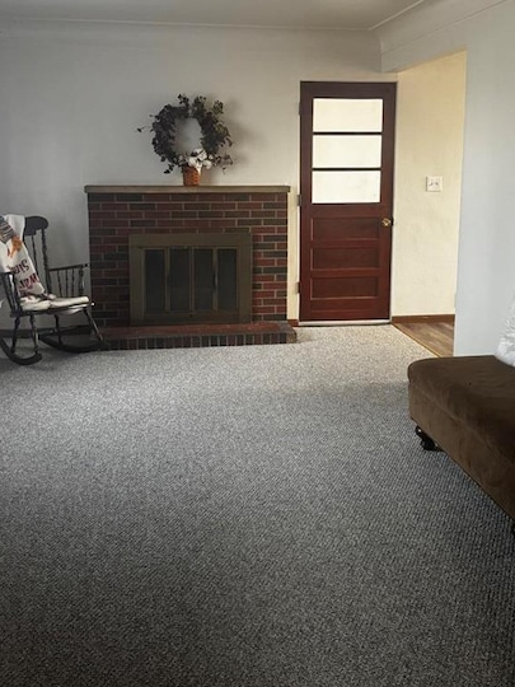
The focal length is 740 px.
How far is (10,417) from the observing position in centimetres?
421

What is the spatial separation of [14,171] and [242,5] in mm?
2271

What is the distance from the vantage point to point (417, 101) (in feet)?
19.5

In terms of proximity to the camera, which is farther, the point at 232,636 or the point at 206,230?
the point at 206,230

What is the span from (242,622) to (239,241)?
396 centimetres

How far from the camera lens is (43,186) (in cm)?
584

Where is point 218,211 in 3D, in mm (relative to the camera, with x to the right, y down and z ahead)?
(-320, -1074, 5919)

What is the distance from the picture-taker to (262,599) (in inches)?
98.2

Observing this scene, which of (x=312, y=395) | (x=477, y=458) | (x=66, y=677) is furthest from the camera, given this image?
(x=312, y=395)

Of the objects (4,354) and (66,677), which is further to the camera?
(4,354)

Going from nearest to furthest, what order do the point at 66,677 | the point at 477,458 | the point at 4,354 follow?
1. the point at 66,677
2. the point at 477,458
3. the point at 4,354

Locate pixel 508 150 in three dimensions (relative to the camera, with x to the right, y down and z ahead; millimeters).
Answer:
(1388, -1067, 3974)

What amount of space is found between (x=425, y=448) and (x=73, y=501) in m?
1.70

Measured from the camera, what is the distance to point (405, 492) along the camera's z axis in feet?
10.7

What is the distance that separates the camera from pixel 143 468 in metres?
3.50

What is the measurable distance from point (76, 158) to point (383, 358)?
2.89 meters

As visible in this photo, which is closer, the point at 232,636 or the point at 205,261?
the point at 232,636

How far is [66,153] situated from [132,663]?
14.8 feet

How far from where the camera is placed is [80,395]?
15.0 feet

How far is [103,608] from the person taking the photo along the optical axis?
96.7 inches

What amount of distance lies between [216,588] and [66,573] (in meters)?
0.54

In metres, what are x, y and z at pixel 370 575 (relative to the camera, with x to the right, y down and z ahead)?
(0.39, 0.80, 2.63)

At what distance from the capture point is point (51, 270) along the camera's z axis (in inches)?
230
